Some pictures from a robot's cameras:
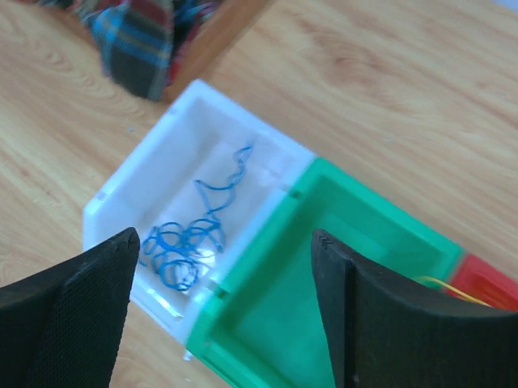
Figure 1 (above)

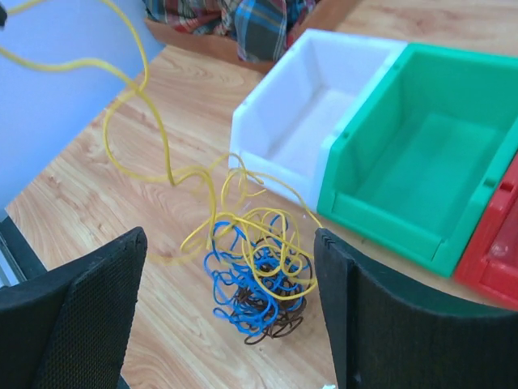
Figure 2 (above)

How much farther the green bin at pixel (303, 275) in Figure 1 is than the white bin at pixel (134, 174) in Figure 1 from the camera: 4 centimetres.
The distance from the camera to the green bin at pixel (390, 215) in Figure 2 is 29 centimetres.
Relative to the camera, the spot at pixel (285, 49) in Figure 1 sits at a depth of 38 centimetres.
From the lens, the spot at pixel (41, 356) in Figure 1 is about 7 centimetres away.
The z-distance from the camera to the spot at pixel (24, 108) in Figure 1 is 38 centimetres.
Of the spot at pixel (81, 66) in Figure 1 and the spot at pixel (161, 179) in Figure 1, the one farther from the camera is the spot at pixel (81, 66) in Figure 1.
